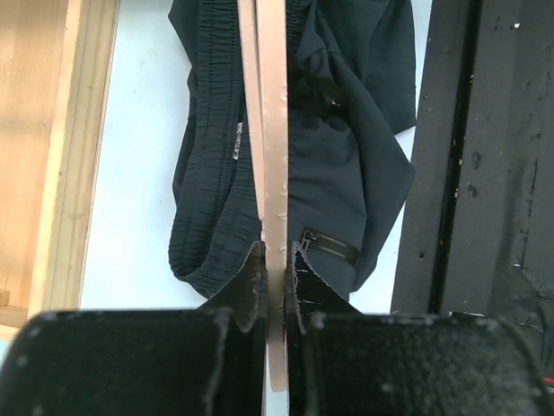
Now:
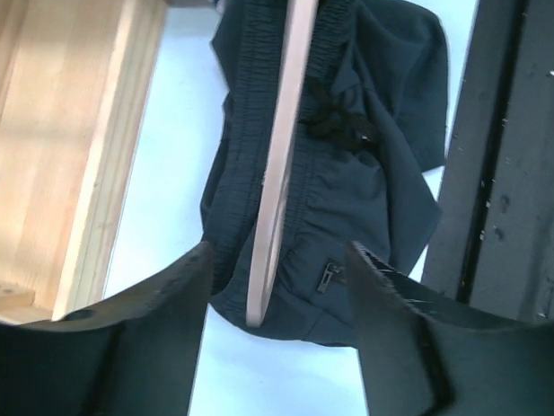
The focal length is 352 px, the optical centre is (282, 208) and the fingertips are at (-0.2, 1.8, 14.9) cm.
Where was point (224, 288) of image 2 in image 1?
[200, 265]
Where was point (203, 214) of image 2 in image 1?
[176, 195]
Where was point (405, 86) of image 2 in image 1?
[371, 48]
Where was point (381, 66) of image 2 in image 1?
[345, 28]
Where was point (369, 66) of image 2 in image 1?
[333, 30]
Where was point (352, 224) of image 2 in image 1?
[326, 191]
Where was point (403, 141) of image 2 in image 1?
[372, 103]
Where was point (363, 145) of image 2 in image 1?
[332, 110]
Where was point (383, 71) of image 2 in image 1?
[348, 33]
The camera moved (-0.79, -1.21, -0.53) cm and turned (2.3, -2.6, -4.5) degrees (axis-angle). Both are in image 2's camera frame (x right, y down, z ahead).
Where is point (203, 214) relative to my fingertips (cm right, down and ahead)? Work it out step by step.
Match in image 1: (176, 195)
Lens distortion: small
Corrected for the turn = (176, 195) rotated by (-2.3, 2.6, 4.5) degrees = (194, 202)
Shift in y = 202 - 214 = -12 px
Pixels from centre = 202 - 208 = -6 px
Depth = (focal length * move down - pixels from centre * move ahead) / shift = (352 * (-1.21) - (-6) * (-0.53)) / (-12) = (-425.92 - 3.18) / (-12) = -429.1 / (-12) = 35.8 cm
Right of the camera = (x - centre x) * depth / focal length = (203 - 282) * 35.8 / 352 = -8.0 cm
Down from the camera = (y - centre y) * depth / focal length = (214 - 208) * 35.8 / 352 = 0.6 cm
Offset = (right, down, depth) - fingertips = (-8.0, 0.6, 35.8) - (-0.2, 1.8, 14.9) = (-7.8, -1.2, 20.9) cm
Between the fingers? no
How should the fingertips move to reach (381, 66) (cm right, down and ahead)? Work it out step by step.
Match in image 1: (345, 28)
Lens distortion: small
Corrected for the turn = (345, 28) rotated by (-2.3, 2.6, 4.5) degrees = (374, 50)
Shift in y = 50 - 66 = -16 px
Pixels from centre = 50 - 208 = -158 px
Depth = (focal length * move down - pixels from centre * move ahead) / shift = (352 * (-1.21) - (-158) * (-0.53)) / (-16) = (-425.92 - 83.74) / (-16) = -509.66 / (-16) = 31.9 cm
Right of the camera = (x - centre x) * depth / focal length = (381 - 282) * 31.9 / 352 = 9.0 cm
Down from the camera = (y - centre y) * depth / focal length = (66 - 208) * 31.9 / 352 = -12.9 cm
Offset = (right, down, depth) - fingertips = (9.0, -12.9, 31.9) - (-0.2, 1.8, 14.9) = (9.2, -14.7, 17.0) cm
Between the fingers? no
